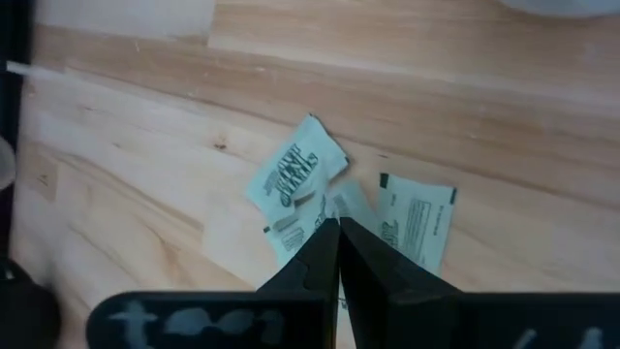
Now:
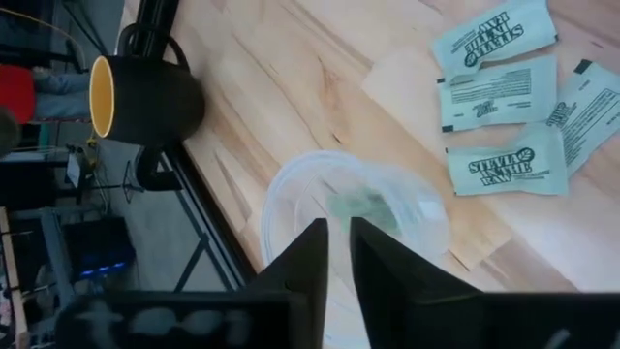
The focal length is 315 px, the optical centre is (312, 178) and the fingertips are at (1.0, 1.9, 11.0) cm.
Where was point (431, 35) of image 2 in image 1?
[241, 182]
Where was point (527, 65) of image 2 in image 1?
[335, 192]
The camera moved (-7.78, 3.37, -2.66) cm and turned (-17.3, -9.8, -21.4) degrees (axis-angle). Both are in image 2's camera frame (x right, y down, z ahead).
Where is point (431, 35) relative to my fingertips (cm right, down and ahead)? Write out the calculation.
Same point in image 1: (241, 182)
Lens distortion: small
Without the rotation = (241, 182) rotated by (17.3, 9.8, 21.4) degrees = (315, 70)
Shift in x = 315 - 431 = -116 px
Pixels from centre = 315 - 312 = 3 px
Depth = (focal length * move right - pixels from centre * move ahead) / shift = (315 * (-7.78) - 3 * (-2.66)) / (-116) = (-2450.7 - (-7.98)) / (-116) = -2442.72 / (-116) = 21.1 cm
Right of the camera = (x - centre x) * depth / focal length = (431 - 312) * 21.1 / 315 = 8.0 cm
Down from the camera = (y - centre y) * depth / focal length = (35 - 178) * 21.1 / 315 = -9.6 cm
From the fingertips = (right, down, depth) - fingertips = (8.0, -9.6, 21.1) - (1.0, 1.9, 11.0) = (7.0, -11.5, 10.1) cm
Is that point where the fingertips would close? no
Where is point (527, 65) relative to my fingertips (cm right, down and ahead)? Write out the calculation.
Same point in image 1: (335, 192)
Lens distortion: small
Without the rotation = (335, 192) rotated by (17.3, 9.8, 21.4) degrees = (402, 115)
Shift in x = 402 - 527 = -125 px
Pixels from centre = 402 - 312 = 90 px
Depth = (focal length * move right - pixels from centre * move ahead) / shift = (315 * (-7.78) - 90 * (-2.66)) / (-125) = (-2450.7 - (-239.4)) / (-125) = -2211.3 / (-125) = 17.7 cm
Right of the camera ≈ 12.3 cm
Down from the camera ≈ -6.4 cm
From the fingertips = (right, down, depth) - fingertips = (12.3, -6.4, 17.7) - (1.0, 1.9, 11.0) = (11.3, -8.3, 6.7) cm
Is that point where the fingertips would close? no
